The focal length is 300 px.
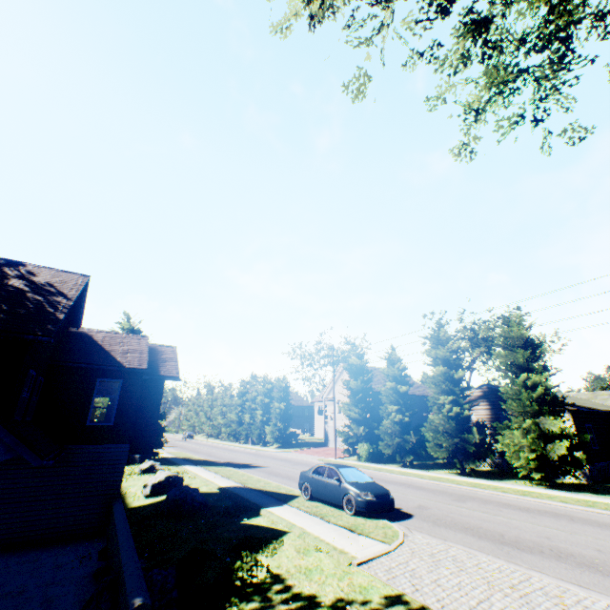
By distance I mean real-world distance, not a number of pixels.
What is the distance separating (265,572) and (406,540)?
4.62 m

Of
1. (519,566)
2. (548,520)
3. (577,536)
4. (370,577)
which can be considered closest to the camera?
(370,577)

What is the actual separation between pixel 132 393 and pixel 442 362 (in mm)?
22392

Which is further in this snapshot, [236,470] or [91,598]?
[236,470]

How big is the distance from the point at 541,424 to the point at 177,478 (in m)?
22.1

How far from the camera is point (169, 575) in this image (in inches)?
316

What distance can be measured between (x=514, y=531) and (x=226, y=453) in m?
34.3

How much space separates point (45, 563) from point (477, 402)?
93.2ft

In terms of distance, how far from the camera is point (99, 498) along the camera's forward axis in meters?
13.1

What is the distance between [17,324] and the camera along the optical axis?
380 inches

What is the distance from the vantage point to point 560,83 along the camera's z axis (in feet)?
31.0

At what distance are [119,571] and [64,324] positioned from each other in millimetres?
11280

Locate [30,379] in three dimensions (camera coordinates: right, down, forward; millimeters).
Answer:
(-9785, 2672, 10891)

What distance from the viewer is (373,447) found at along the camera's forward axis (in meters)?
29.7

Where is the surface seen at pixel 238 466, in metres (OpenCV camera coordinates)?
(-5.73, 13.97, 26.38)

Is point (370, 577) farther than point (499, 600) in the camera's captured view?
Yes

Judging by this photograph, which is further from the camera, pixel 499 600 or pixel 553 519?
pixel 553 519

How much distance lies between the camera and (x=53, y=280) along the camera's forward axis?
1356cm

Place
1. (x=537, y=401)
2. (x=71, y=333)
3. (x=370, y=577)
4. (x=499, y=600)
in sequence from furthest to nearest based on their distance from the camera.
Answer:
(x=537, y=401) > (x=71, y=333) > (x=370, y=577) > (x=499, y=600)

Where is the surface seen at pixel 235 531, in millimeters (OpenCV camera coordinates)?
(-2388, 7822, 10539)

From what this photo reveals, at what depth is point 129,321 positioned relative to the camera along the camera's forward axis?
32.9m

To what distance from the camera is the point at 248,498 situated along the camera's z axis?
14648 millimetres

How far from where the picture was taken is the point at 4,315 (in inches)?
389
